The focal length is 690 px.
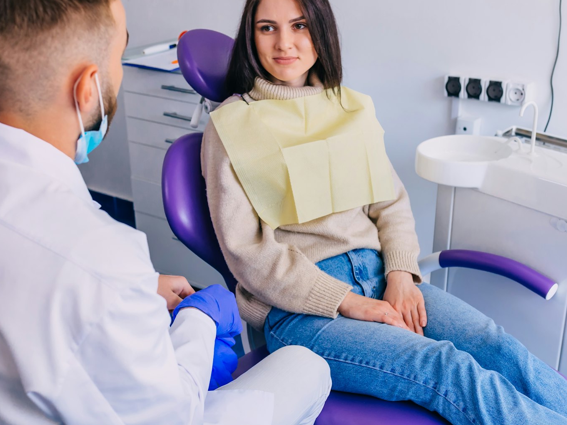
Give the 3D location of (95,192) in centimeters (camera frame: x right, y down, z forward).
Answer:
(-93, -10, 337)

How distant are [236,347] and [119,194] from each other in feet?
4.14

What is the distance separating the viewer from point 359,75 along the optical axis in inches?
90.6

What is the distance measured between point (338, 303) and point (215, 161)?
0.40 metres

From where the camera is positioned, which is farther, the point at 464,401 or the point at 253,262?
the point at 253,262

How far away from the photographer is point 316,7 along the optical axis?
1.53 meters

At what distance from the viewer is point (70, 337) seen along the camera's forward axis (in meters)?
0.77

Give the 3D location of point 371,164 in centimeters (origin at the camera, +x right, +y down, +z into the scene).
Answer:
(21, -11, 163)

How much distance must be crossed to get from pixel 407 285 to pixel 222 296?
20.1 inches

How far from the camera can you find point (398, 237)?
1.61 meters

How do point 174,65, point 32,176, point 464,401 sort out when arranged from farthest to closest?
point 174,65
point 464,401
point 32,176

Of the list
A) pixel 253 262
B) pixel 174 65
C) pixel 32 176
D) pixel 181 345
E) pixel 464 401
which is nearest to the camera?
pixel 32 176

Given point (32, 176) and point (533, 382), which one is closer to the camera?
point (32, 176)

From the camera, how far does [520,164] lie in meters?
1.67

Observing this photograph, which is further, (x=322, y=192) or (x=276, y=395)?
(x=322, y=192)

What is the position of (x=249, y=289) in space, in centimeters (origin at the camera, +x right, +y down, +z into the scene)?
(-7, 17, 147)

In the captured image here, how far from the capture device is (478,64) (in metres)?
2.05

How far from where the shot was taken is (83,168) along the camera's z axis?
3.35m

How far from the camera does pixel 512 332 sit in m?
1.78

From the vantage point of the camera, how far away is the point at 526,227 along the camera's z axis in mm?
1660

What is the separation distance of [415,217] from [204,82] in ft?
3.30

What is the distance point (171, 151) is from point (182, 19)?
132 cm

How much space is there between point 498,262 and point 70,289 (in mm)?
1141
